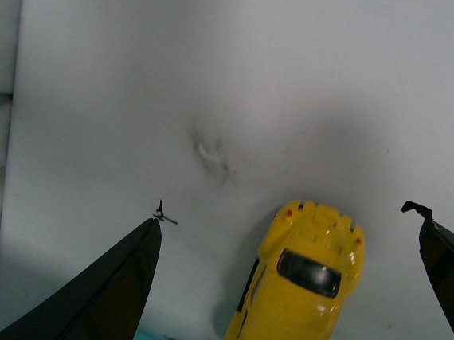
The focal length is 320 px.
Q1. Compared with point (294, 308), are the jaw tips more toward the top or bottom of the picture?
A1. top

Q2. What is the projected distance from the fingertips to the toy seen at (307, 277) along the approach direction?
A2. around 0.6 centimetres

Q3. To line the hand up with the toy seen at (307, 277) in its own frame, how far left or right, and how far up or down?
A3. 1.2 centimetres right, then 3.5 centimetres down

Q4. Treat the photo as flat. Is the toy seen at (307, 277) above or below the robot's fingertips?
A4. below

